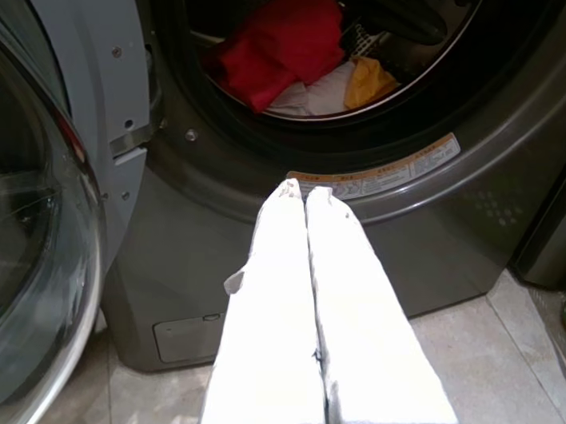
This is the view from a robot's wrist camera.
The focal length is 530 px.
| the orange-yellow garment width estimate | 5.9 centimeters. |
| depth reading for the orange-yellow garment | 72.2 centimeters. |
